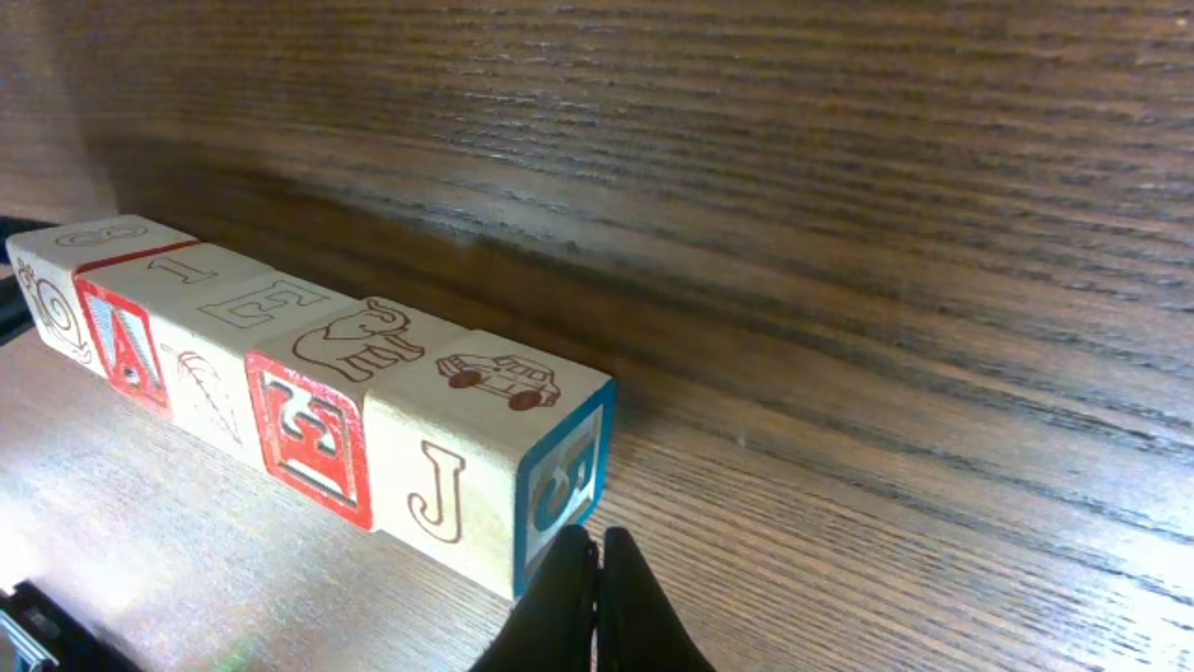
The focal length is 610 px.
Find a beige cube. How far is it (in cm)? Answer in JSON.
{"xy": [491, 417], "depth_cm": 9.3}
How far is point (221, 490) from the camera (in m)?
0.213
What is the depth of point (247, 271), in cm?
14.1
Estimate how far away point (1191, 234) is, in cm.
6.4
